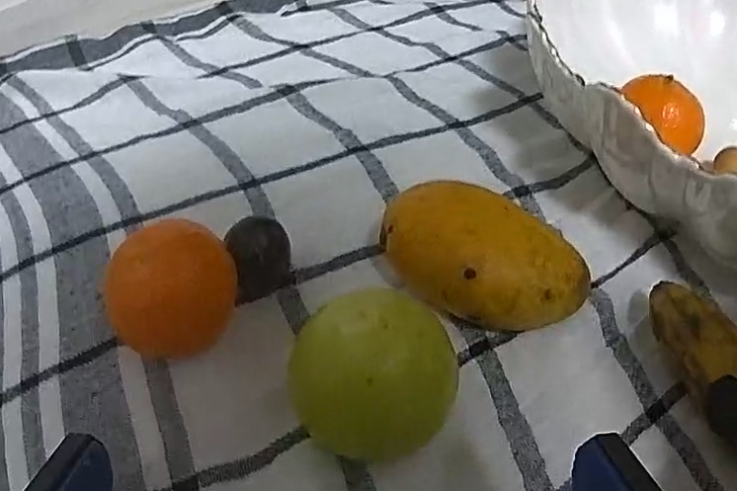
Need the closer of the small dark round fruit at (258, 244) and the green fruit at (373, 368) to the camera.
the green fruit
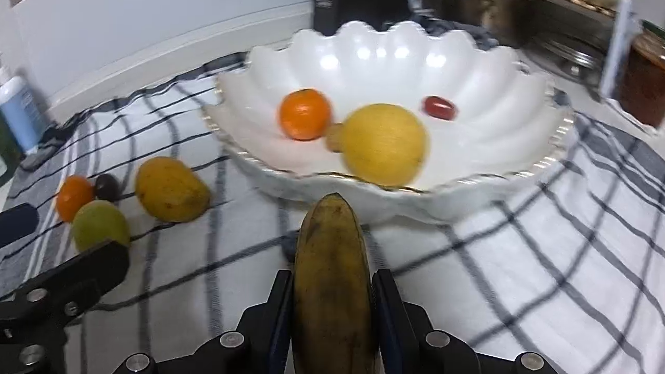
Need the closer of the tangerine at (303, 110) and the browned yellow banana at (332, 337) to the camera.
the browned yellow banana
